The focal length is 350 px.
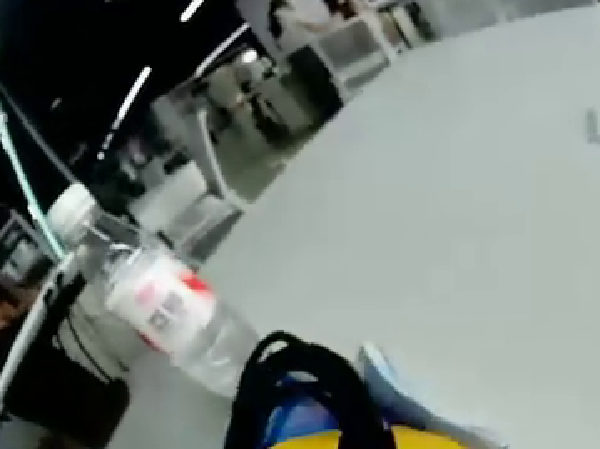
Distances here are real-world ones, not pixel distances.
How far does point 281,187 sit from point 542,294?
0.410 metres

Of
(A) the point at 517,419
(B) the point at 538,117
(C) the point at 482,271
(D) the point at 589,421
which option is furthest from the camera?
(B) the point at 538,117

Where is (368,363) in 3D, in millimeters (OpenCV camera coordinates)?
(32, 66, 158)

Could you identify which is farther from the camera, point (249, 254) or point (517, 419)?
point (249, 254)

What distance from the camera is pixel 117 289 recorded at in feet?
0.581

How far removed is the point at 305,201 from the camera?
0.424m

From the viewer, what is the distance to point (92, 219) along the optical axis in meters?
0.180

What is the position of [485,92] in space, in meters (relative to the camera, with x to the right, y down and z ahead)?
(0.217, -0.170, 0.371)

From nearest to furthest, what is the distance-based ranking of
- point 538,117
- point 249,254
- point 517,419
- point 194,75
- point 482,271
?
point 517,419 → point 482,271 → point 538,117 → point 249,254 → point 194,75

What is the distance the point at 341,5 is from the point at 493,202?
8.160 feet

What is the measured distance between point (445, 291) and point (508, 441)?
0.098m

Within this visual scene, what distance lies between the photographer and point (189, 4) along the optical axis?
153.69 inches

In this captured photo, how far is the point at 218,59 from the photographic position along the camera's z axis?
13.960 feet

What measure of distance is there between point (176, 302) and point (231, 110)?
443.2 centimetres

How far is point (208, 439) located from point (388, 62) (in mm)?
2410

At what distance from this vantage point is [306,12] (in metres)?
3.229

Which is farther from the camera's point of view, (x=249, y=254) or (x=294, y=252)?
(x=249, y=254)

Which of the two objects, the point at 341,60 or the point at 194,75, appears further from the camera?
the point at 194,75

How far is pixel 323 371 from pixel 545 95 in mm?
344

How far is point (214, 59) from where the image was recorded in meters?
4.249

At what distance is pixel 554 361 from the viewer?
11.7 cm

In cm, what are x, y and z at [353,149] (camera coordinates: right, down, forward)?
(6.9, -10.1, 46.3)

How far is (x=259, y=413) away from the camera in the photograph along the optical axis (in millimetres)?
160
